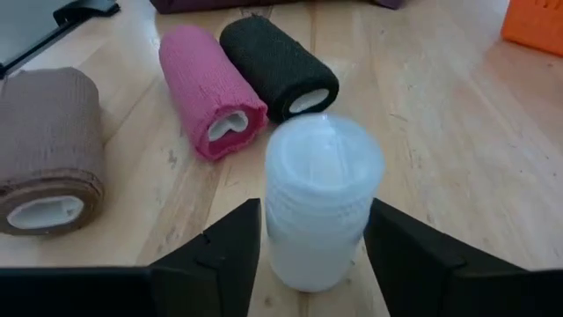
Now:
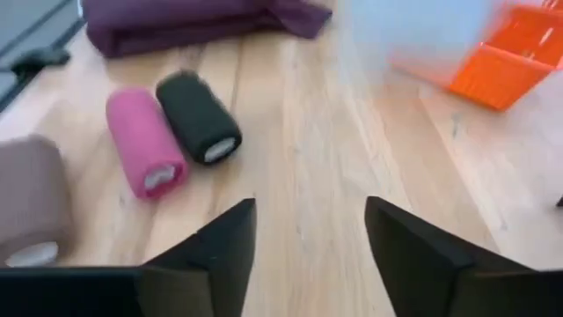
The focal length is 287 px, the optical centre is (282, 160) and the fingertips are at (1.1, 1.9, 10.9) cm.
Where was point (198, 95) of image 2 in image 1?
[277, 36]
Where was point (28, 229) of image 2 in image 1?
[42, 172]
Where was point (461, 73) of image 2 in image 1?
out of view
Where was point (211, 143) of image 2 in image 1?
[297, 95]
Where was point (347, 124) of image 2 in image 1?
[465, 93]
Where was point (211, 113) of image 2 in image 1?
[296, 55]
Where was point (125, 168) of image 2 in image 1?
[181, 114]
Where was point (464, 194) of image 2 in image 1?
out of view
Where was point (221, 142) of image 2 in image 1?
[310, 93]
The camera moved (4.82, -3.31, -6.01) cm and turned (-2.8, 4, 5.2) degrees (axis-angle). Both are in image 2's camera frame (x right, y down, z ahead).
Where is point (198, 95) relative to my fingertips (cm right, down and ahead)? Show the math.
Same point in image 1: (277, 36)
Lens distortion: small
Without the rotation = (277, 36) rotated by (2.8, -4, -5.2) degrees = (244, 20)
Shift in y = 20 - 95 = -75 px
Pixels from centre = 20 - 160 = -140 px
Depth = (focal length * move down - pixels from centre * move ahead) / shift = (287 * (-3.31) - (-140) * (-6.01)) / (-75) = (-949.97 - 841.4) / (-75) = -1791.37 / (-75) = 23.9 cm
Right of the camera = (x - centre x) * depth / focal length = (198 - 282) * 23.9 / 287 = -7.0 cm
Down from the camera = (y - centre y) * depth / focal length = (95 - 160) * 23.9 / 287 = -5.4 cm
From the fingertips = (right, down, depth) - fingertips = (-7.0, -5.4, 23.9) - (1.1, 1.9, 10.9) = (-8.1, -7.3, 13.0) cm
If I closed now, would that point be between the fingertips? no
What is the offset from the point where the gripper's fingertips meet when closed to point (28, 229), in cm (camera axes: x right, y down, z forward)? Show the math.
Same point in image 1: (42, 172)
Lens distortion: small
Without the rotation = (42, 172) rotated by (2.8, -4, -5.2) degrees = (8, 182)
Shift in y = 182 - 229 = -47 px
Pixels from centre = 182 - 160 = 22 px
Depth = (focal length * move down - pixels from centre * move ahead) / shift = (287 * (-3.31) - 22 * (-6.01)) / (-47) = (-949.97 - (-132.22)) / (-47) = -817.75 / (-47) = 17.4 cm
Right of the camera ~ -15.6 cm
Down from the camera ~ 4.2 cm
From the fingertips = (right, down, depth) - fingertips = (-15.6, 4.2, 17.4) - (1.1, 1.9, 10.9) = (-16.7, 2.3, 6.5) cm
If I closed now, would that point be between the fingertips? no
